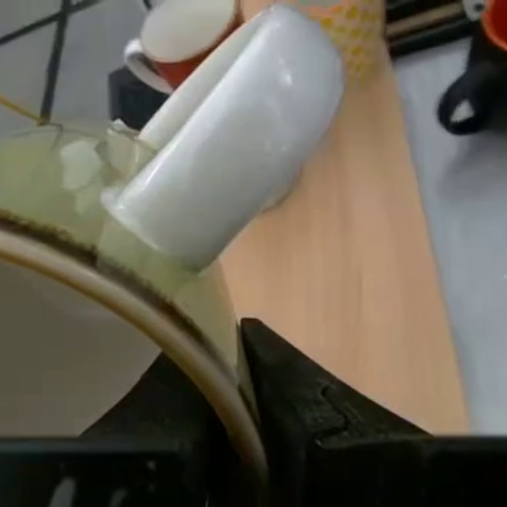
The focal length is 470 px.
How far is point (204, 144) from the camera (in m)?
0.08
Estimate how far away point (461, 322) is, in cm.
37.5
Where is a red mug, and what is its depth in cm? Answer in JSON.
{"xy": [189, 26], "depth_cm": 41.2}
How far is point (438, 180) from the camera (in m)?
0.43
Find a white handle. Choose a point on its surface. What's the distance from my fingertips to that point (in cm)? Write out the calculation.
Where the fingertips would meet: pixel (228, 347), depth: about 11.0 cm
White handle: pixel (138, 63), depth: about 45.4 cm
Forward = object depth - fingertip depth = 45.4 - 11.0 = 34.4 cm
Right of the fingertips: about -5.5 cm
Down from the fingertips: about -21.6 cm
Straight-line distance = sqrt(forward^2 + right^2 + down^2) = sqrt(34.4^2 + (-5.5)^2 + (-21.6)^2) = 41.0 cm
